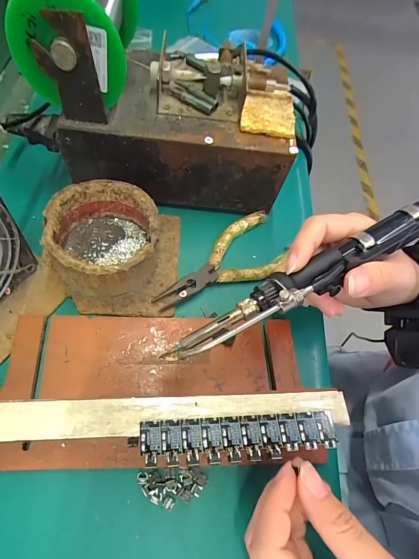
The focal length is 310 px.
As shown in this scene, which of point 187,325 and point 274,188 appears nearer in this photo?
point 187,325

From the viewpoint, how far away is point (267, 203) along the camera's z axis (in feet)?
0.956

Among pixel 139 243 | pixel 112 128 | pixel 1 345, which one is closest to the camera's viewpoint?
pixel 1 345

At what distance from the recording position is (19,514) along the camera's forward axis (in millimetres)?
157

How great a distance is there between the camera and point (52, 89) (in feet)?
0.694

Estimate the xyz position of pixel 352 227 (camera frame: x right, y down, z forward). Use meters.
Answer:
(0.092, -0.032, 0.220)

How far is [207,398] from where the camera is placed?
0.175m

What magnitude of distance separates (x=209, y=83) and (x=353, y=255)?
0.543ft

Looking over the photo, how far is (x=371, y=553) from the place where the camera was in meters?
0.130

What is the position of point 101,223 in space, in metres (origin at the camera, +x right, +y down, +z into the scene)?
(-0.096, -0.047, 0.269)

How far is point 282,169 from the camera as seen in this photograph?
10.25 inches

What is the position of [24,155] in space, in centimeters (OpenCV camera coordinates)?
(-17.4, -11.4, 28.5)

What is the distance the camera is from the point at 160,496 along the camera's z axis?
0.172 m

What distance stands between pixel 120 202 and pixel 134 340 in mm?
118

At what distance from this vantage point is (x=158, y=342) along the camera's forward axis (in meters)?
0.218

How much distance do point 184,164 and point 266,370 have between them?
16.9 cm

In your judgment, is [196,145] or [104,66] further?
[196,145]

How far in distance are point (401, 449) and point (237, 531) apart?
0.123 m

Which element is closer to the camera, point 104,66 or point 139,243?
point 104,66

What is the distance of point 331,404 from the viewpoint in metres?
0.185

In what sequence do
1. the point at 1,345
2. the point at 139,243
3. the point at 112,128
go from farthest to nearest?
the point at 139,243, the point at 112,128, the point at 1,345

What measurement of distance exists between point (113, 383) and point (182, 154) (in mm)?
176

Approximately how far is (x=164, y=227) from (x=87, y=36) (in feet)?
0.441
